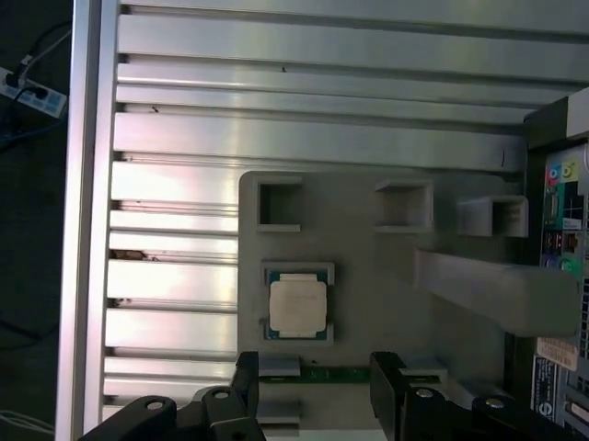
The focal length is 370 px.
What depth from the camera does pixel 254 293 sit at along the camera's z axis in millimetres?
287

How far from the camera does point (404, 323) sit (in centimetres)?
29.2

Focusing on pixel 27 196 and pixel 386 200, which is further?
pixel 27 196

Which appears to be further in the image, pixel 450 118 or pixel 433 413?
pixel 450 118

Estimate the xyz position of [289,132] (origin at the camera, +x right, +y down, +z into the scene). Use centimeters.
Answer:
(-0.3, -7.5, 29.5)

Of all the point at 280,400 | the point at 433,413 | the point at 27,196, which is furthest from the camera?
the point at 27,196

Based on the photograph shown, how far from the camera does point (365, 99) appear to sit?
29.6cm

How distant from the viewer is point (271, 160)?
296mm

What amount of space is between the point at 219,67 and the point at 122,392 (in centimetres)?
27.7

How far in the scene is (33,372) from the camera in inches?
43.37

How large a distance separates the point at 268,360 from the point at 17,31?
133.0 cm

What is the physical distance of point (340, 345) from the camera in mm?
291

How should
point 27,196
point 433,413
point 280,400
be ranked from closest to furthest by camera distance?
point 433,413 → point 280,400 → point 27,196

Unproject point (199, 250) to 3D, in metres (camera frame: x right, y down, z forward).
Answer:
(-0.076, 0.020, 0.294)

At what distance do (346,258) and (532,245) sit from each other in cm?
14.6

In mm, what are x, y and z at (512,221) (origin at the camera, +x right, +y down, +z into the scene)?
(160, -3, 265)

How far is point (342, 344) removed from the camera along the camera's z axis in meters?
0.291

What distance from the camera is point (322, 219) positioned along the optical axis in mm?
289

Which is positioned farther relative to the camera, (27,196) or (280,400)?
(27,196)

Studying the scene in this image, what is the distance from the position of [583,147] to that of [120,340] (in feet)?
1.224

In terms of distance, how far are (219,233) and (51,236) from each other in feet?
3.399

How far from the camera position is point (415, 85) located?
0.978 ft

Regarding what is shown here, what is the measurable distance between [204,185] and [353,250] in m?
0.130
